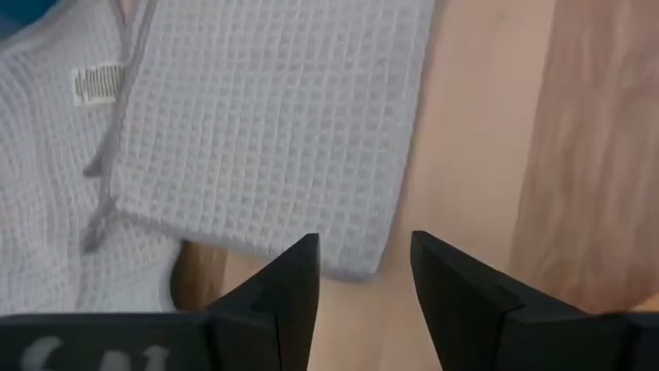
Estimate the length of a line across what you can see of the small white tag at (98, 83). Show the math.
Actual span ≈ 2.4 cm
Endpoints: (97, 66), (101, 102)
Span in the image = √((101 - 97)² + (102 - 66)²) = 36 px
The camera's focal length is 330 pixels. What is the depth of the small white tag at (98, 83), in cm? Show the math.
Distance from the camera = focal length · actual span / span in the image = 330 · 2.4 / 36 = 22.0 cm
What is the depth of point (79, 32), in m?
0.213
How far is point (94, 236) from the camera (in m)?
0.197
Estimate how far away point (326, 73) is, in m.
0.163
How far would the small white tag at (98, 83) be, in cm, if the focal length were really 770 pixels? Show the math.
Distance from the camera = focal length · actual span / span in the image = 770 · 2.4 / 36 = 51.3 cm
